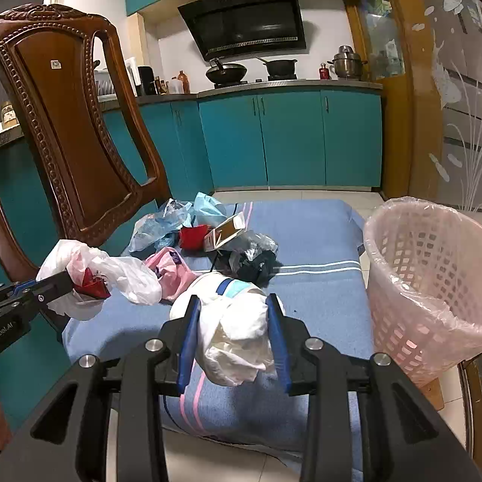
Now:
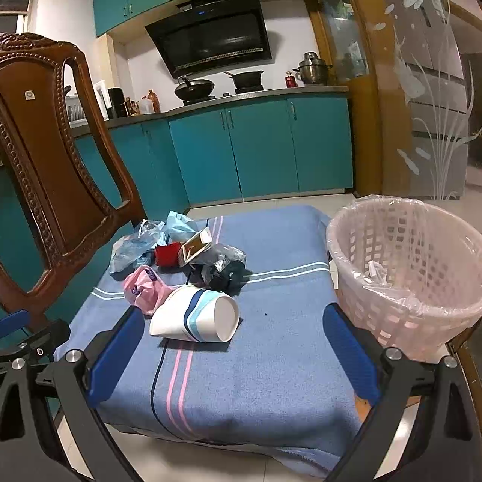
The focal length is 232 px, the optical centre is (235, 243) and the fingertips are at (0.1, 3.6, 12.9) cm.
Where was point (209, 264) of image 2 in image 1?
[239, 252]
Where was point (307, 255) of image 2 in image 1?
[340, 251]
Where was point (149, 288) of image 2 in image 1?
[172, 272]
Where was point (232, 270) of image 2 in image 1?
[263, 261]
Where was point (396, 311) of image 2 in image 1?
[429, 323]
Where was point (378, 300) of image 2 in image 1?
[413, 309]
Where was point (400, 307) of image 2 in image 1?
[435, 319]
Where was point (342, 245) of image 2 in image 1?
[377, 246]
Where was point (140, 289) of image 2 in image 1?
[162, 272]
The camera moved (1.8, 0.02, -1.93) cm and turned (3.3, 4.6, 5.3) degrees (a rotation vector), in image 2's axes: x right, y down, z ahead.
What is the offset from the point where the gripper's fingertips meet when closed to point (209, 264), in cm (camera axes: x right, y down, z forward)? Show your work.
In image 1: (239, 252)
Lens distortion: small
Corrected for the turn = (239, 252) rotated by (-3.3, -4.6, -5.3) degrees = (222, 266)
Disparity in x = 222 - 209 = 13 px
Pixels from centre = 222 - 235 = -13 px
Depth = (focal length × move right - pixels from centre × move ahead) / disparity = (232 × 1.8 - (-13) × (-1.93)) / 13 = (417.6 - 25.09) / 13 = 392.51 / 13 = 30.2 cm
Right of the camera = (x - centre x) × depth / focal length = (209 - 235) × 30.2 / 232 = -3.4 cm
Down from the camera = (y - centre y) × depth / focal length = (264 - 243) × 30.2 / 232 = 2.7 cm
From the fingertips = (right, down, depth) - fingertips = (-3.4, 2.7, 30.2) - (0.1, 3.6, 12.9) = (-3.5, -0.9, 17.3) cm
Would the fingertips close on that exact spot? no
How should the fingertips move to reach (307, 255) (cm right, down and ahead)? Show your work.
In image 1: (340, 251)
Lens distortion: too large to triangulate
Estimated depth ≈ 34.5 cm
Right of the camera ≈ 11.2 cm
Down from the camera ≈ 1.8 cm
From the fingertips = (right, down, depth) - fingertips = (11.2, 1.8, 34.5) - (0.1, 3.6, 12.9) = (11.1, -1.8, 21.6) cm
Would the fingertips close on that exact spot? no
